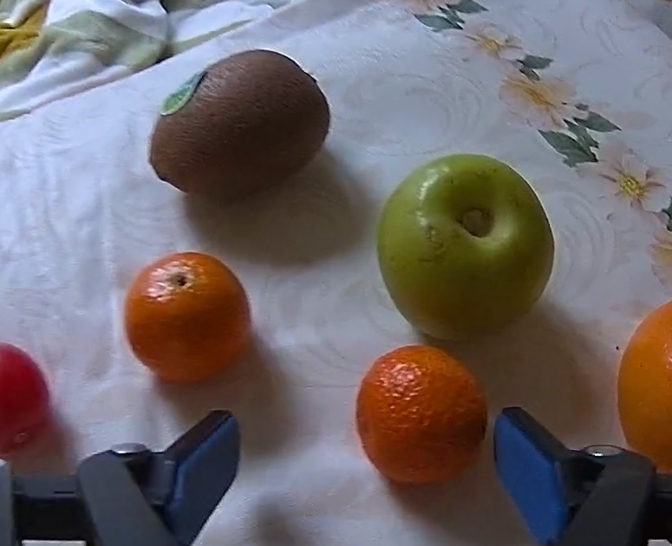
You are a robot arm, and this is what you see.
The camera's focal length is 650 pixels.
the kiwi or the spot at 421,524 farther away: the kiwi
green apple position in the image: 464,245
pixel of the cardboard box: not in frame
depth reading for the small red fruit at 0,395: 160 mm
